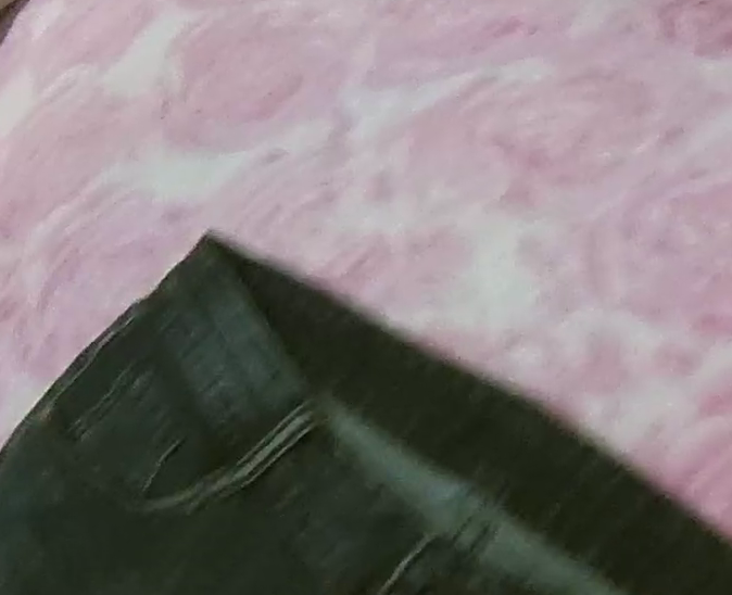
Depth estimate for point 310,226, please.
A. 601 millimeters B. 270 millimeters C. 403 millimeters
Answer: C. 403 millimeters
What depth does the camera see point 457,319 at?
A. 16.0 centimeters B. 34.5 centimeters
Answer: B. 34.5 centimeters
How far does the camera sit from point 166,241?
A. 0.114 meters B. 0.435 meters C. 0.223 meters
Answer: B. 0.435 meters
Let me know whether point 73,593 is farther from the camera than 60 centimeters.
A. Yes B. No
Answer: B. No
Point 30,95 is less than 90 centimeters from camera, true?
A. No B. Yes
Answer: B. Yes
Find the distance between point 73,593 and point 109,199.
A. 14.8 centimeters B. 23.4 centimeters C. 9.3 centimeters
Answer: B. 23.4 centimeters
